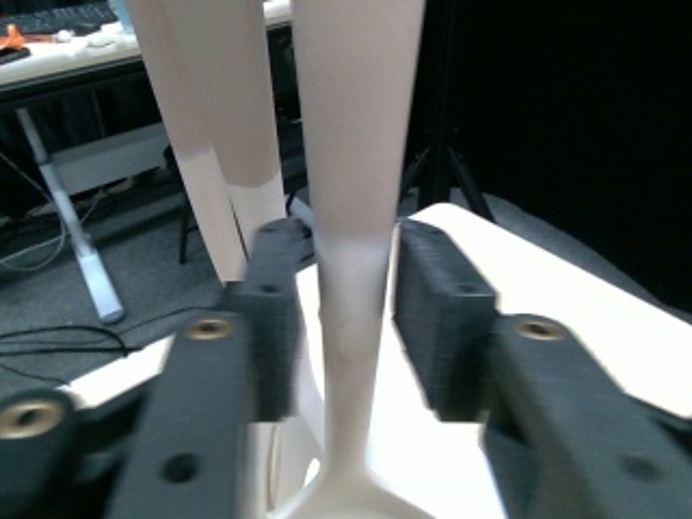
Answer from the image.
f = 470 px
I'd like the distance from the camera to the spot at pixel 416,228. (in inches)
4
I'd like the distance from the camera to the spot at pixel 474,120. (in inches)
58
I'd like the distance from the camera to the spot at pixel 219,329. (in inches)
3
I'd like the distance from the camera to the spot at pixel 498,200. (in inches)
64
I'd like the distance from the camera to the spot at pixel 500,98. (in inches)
54
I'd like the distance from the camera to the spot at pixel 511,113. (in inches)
54
